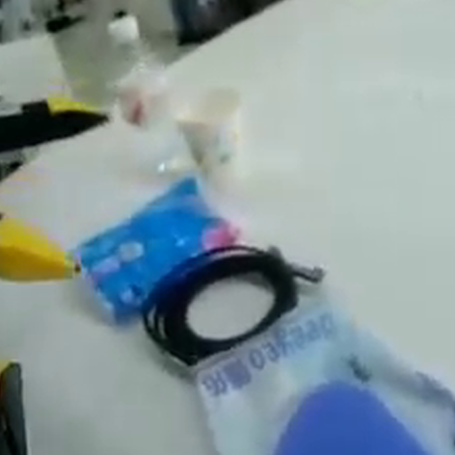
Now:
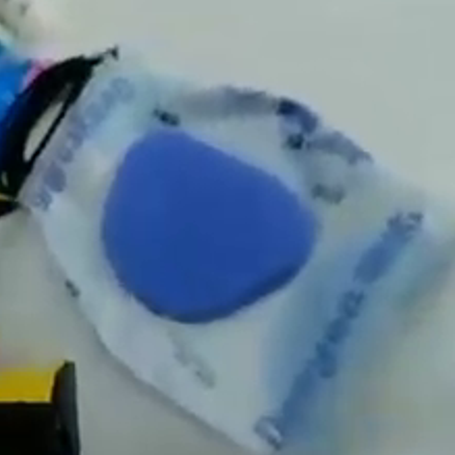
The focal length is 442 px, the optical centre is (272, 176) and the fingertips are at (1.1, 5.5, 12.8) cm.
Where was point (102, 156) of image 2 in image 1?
[292, 379]
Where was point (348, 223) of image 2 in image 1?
out of view
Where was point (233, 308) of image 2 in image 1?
out of view
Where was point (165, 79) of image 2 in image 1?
[366, 338]
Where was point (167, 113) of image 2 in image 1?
[362, 369]
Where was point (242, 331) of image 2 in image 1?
out of view
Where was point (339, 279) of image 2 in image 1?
out of view
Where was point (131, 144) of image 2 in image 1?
[323, 384]
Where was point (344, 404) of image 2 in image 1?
out of view
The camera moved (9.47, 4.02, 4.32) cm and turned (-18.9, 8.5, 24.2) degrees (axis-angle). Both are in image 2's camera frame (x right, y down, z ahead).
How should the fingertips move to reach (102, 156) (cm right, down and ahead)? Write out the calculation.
Same point in image 1: (292, 379)
Lens distortion: too large to triangulate
Depth by eye: about 22.5 cm
Right of the camera: about -9.1 cm
Down from the camera: about -1.0 cm
From the fingertips = (right, down, depth) - fingertips = (-9.1, -1.0, 22.5) - (1.1, 5.5, 12.8) = (-10.2, -6.5, 9.7) cm
Between the fingers? no
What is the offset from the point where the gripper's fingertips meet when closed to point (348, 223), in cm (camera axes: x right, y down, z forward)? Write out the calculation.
Same point in image 1: out of view, so can't triangulate
Depth by eye: about 15.3 cm
Right of the camera = (x - centre x) * depth / focal length = (348 - 272) * 15.3 / 442 = 2.6 cm
Down from the camera = (y - centre y) * depth / focal length = (223 - 176) * 15.3 / 442 = 1.6 cm
From the fingertips = (right, down, depth) - fingertips = (2.6, 1.6, 15.3) - (1.1, 5.5, 12.8) = (1.5, -3.9, 2.5) cm
Between the fingers? no
